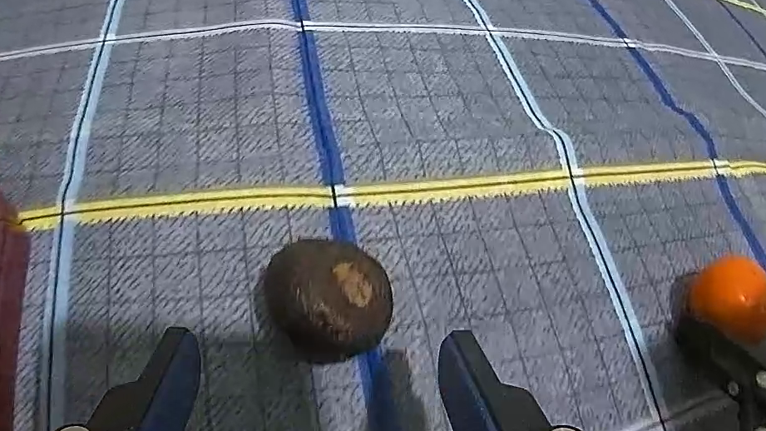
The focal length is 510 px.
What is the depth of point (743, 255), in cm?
18.5
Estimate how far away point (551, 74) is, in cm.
24.4
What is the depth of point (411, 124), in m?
0.213
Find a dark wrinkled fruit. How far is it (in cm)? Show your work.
Location: (325, 293)
Opposite edges: (265, 300), (392, 300)
Apparent size = 392 − 265 = 127 px
Actual size ≈ 3.7 cm
Depth = focal length × actual size ÷ apparent size = 510 × 3.7 ÷ 127 = 14.9 cm
